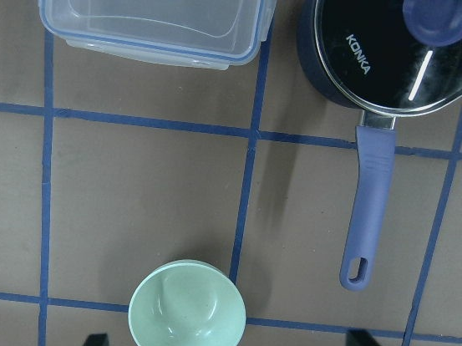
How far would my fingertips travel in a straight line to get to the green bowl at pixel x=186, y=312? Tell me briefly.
Estimated at 13.5 inches.
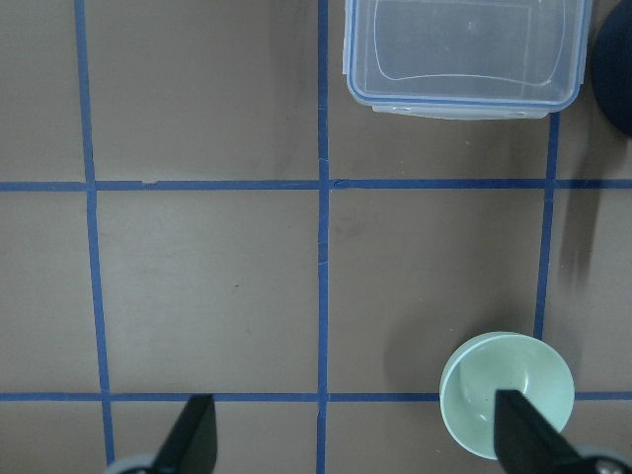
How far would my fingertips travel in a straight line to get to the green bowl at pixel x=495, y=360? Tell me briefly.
Estimated at 15.5 inches.
